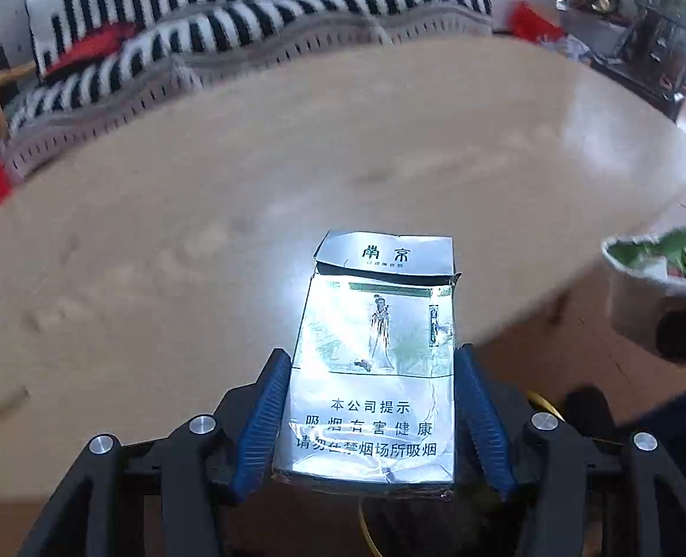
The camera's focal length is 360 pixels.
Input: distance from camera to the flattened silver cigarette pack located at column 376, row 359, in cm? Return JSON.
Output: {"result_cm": 11.9}
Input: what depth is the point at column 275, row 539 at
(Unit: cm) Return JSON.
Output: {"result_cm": 48.2}
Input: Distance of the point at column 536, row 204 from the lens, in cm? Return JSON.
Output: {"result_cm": 27.5}
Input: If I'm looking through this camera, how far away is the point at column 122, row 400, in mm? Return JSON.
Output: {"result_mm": 201}
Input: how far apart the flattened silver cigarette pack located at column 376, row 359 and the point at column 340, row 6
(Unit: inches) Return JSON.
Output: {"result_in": 40.8}
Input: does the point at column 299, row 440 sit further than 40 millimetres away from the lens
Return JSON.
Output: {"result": true}
